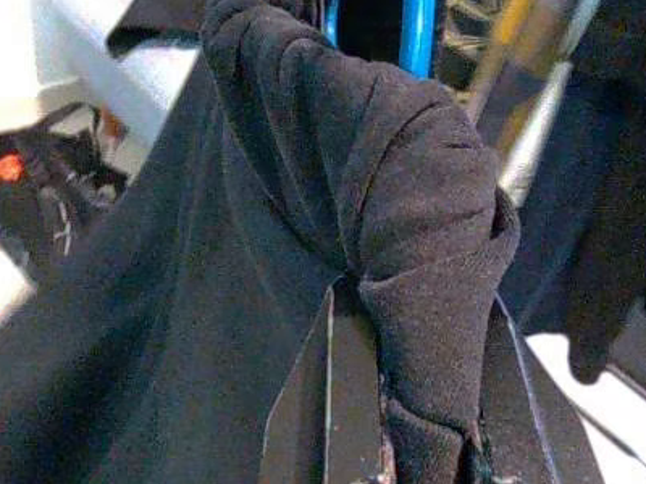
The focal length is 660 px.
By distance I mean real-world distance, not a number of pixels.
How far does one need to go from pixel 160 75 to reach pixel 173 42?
64 millimetres

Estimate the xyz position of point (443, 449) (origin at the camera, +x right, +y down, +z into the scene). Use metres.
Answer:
(0.012, 0.021, 0.068)

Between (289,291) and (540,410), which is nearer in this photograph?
(540,410)

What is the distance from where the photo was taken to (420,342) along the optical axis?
0.072 metres

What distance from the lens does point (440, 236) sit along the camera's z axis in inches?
3.11

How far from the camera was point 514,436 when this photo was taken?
0.067 m

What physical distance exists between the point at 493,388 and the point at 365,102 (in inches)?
1.68

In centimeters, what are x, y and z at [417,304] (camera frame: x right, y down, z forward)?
(1.1, 0.7, 7.4)

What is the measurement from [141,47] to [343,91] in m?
1.008

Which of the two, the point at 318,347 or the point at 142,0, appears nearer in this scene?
the point at 318,347

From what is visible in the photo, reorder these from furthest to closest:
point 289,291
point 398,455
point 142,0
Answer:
point 142,0 > point 289,291 > point 398,455

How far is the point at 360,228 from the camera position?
0.085 meters

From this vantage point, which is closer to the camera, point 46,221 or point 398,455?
point 398,455

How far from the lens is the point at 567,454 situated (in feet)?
0.224

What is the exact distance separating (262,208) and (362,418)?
7.1cm

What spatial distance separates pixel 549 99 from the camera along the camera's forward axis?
0.420 meters

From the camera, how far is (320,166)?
0.106 meters

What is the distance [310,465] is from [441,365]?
17 mm

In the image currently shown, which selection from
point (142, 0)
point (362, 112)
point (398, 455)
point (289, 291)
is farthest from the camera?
point (142, 0)

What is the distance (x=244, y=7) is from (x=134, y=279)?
0.089 m

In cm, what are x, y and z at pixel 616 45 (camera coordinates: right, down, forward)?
(17.1, -11.4, 37.0)

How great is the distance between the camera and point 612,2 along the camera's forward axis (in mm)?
359

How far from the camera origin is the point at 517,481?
0.063 m
